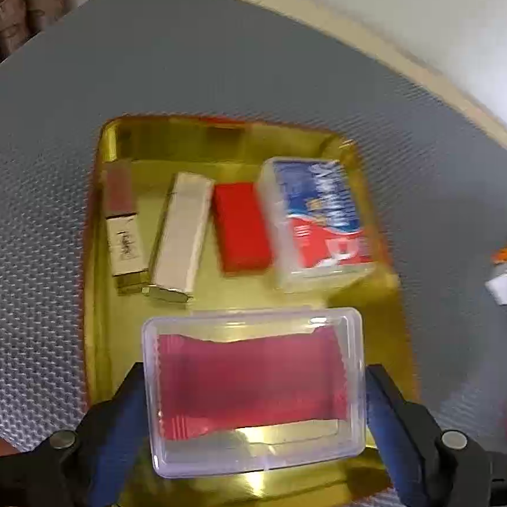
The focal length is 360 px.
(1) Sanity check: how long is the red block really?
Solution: Around 64 millimeters, longest side.
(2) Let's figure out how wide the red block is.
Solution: roughly 33 millimeters
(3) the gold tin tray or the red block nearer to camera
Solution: That would be the gold tin tray.
